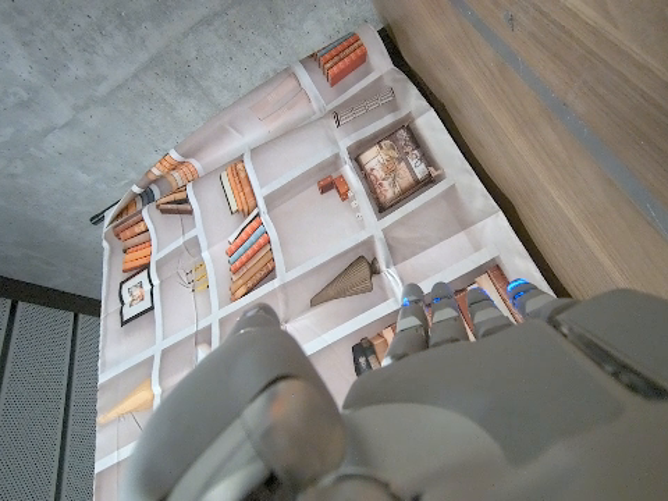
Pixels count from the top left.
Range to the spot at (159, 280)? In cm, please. approximately 73.3 centimeters
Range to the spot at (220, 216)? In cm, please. approximately 73.3 centimeters
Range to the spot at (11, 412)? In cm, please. approximately 103.6 centimeters
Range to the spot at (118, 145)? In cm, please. approximately 97.9 centimeters
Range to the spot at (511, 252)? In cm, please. approximately 42.1 centimeters
